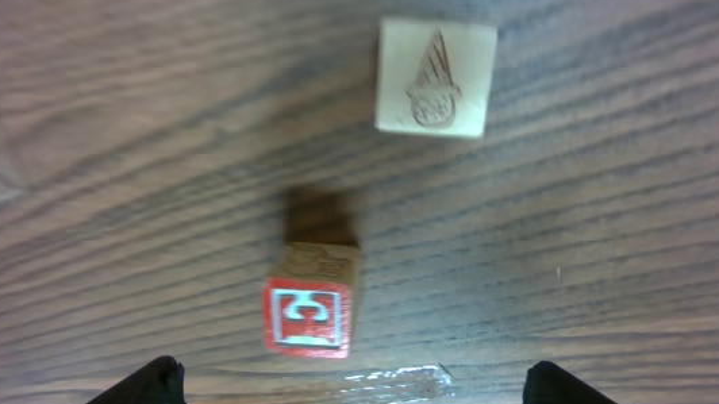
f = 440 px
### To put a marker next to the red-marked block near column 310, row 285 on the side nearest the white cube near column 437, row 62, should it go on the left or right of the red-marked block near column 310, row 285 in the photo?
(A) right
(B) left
(A) right

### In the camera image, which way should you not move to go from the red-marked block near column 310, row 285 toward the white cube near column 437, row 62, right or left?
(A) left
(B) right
(A) left

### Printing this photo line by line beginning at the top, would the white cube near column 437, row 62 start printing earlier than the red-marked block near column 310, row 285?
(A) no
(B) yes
(B) yes

